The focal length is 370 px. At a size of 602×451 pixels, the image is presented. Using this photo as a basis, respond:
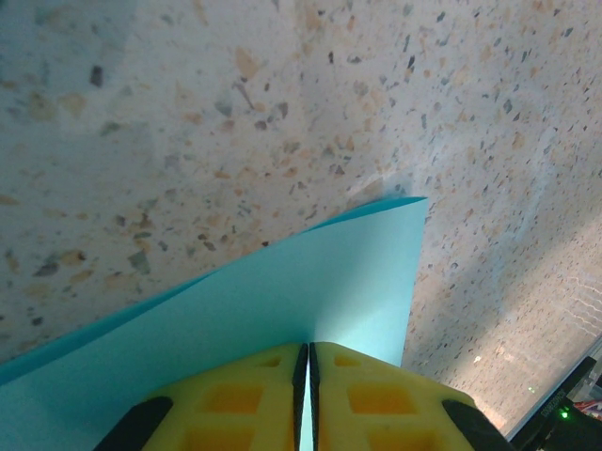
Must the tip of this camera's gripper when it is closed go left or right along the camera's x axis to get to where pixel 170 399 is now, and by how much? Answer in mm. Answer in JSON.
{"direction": "left", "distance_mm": 24}

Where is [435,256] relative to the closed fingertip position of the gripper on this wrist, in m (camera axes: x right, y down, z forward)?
(0.040, -0.025, 0.019)

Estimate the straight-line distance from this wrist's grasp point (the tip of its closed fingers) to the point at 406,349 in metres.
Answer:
0.053

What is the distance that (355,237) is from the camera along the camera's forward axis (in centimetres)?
8.4

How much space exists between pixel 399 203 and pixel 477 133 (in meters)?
0.031

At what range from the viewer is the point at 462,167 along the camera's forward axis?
100 mm

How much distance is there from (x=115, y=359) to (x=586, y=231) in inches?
9.44

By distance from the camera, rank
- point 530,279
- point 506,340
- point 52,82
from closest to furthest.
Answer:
point 52,82, point 530,279, point 506,340

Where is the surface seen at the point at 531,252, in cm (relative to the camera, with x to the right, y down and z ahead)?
(10.5, 1.2, 16.4)

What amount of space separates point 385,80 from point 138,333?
6.4 centimetres

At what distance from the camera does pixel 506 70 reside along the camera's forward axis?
9.3 centimetres

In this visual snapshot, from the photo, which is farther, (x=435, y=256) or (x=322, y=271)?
(x=435, y=256)

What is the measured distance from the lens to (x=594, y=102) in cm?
13.4

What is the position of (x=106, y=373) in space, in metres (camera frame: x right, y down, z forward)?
(-0.033, 0.025, 0.061)

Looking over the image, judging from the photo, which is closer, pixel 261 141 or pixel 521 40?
pixel 261 141

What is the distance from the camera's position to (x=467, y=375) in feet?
0.616

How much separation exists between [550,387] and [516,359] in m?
0.216

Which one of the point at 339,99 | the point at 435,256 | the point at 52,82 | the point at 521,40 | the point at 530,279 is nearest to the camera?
the point at 52,82

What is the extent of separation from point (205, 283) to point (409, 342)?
0.089 m

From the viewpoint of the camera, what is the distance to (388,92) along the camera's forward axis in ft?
0.238

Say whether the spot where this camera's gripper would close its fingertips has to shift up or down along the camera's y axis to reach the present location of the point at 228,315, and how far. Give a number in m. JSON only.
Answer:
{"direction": "up", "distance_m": 0.017}

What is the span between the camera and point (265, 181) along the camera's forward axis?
65 mm

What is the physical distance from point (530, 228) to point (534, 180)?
2.7cm

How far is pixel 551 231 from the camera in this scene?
16.9 centimetres

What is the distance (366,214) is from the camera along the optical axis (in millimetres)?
83

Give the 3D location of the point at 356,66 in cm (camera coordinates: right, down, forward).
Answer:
(1.0, -2.9, 6.5)

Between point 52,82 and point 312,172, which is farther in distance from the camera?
point 312,172
